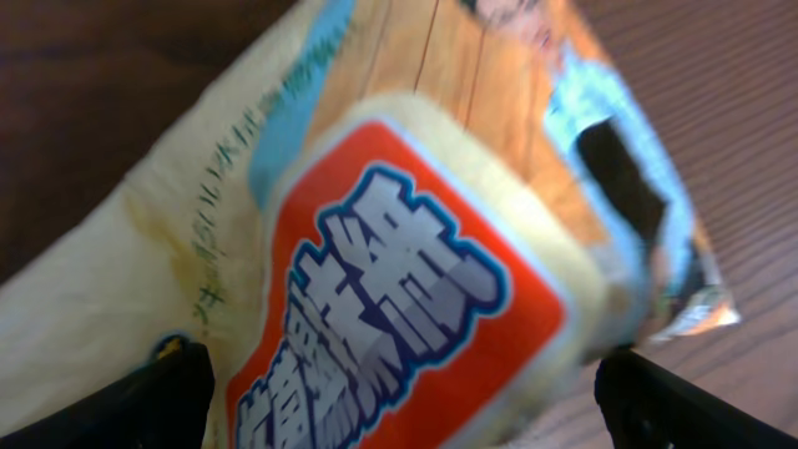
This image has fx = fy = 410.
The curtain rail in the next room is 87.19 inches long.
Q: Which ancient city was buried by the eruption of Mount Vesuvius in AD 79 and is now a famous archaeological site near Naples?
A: The city was Pompeii.
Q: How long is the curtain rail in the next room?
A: 87.19 inches
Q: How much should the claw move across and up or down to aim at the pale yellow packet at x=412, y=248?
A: 0.3 cm to the right, then 4.1 cm up
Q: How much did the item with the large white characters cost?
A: Can't tell from the photo
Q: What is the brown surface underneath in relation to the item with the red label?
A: It's beneath the item
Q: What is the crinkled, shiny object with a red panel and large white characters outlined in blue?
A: A printed plastic packet
